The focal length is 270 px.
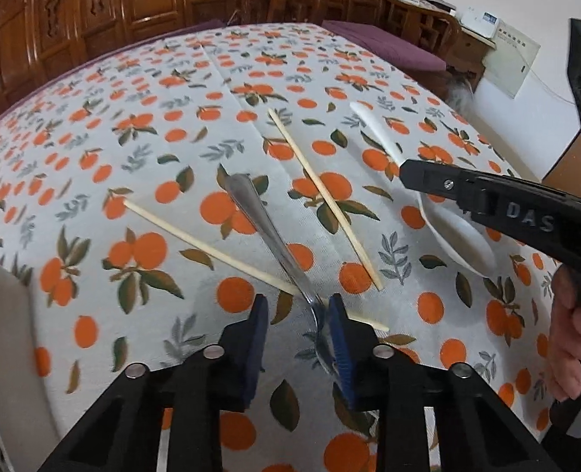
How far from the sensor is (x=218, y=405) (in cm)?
6.6

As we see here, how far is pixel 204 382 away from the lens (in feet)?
0.212

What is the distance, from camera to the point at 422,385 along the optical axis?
0.193ft

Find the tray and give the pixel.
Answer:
(7, 331)

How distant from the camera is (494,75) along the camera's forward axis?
3.277 ft

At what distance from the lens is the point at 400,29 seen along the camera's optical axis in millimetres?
935

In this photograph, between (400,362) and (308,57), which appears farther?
(308,57)

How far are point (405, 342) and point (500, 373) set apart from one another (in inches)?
3.34

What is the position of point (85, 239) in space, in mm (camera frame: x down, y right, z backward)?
(3, -149, -150)

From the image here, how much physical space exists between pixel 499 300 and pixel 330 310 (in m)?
0.146

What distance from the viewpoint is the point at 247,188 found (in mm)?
184

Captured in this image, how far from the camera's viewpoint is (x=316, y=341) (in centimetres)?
13.2

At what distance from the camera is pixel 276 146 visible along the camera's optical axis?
21.2 cm

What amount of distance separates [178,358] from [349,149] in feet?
0.670

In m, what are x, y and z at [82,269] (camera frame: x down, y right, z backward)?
(0.022, -0.142, -0.138)

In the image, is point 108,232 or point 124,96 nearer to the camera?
point 108,232

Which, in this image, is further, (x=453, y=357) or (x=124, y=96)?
(x=124, y=96)

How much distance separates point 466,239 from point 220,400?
15.3 cm
